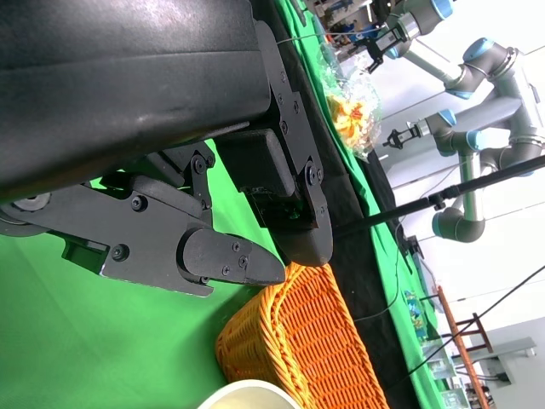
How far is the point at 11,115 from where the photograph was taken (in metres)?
0.052

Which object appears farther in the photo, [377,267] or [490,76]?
[490,76]

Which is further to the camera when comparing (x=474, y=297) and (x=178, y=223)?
(x=474, y=297)

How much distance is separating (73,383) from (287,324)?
267 mm

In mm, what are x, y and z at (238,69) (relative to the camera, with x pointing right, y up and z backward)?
(-11, 36, -88)

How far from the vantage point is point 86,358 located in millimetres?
214

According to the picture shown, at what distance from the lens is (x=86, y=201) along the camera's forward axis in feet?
0.281

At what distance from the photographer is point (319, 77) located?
2.708 ft

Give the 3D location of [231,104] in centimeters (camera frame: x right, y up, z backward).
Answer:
(-1.3, 2.6, -8.8)

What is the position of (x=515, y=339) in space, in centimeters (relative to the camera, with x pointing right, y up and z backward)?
(96.4, -55.1, -134.3)

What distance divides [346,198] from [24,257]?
704mm

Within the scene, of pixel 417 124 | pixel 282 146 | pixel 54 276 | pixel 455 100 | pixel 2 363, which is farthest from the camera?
pixel 455 100

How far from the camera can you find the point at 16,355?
7.15 inches

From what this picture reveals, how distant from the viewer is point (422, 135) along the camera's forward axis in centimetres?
129.2

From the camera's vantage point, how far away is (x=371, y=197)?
951mm

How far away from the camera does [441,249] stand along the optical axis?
6.006 feet

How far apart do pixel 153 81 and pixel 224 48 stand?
2.4cm

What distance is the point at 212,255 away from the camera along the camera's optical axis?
0.397ft

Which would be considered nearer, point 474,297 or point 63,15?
point 63,15

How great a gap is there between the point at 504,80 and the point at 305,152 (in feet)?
5.243

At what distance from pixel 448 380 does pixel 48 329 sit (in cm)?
100.6

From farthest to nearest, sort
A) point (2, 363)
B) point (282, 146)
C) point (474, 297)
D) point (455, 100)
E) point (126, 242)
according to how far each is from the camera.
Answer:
point (474, 297)
point (455, 100)
point (2, 363)
point (282, 146)
point (126, 242)

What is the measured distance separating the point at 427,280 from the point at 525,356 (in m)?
0.448
